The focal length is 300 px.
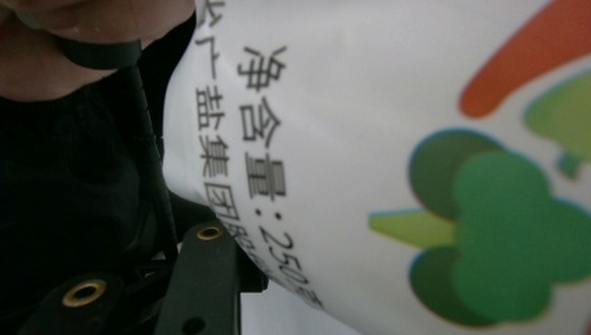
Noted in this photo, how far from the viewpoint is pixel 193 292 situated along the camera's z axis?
7.4cm

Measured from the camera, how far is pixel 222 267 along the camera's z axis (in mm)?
82

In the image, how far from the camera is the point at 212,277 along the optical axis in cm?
7.9

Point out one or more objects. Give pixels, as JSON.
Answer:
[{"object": "printed pouch", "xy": [363, 140]}]

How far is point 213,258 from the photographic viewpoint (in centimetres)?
8.5

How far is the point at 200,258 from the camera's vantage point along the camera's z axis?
85 mm
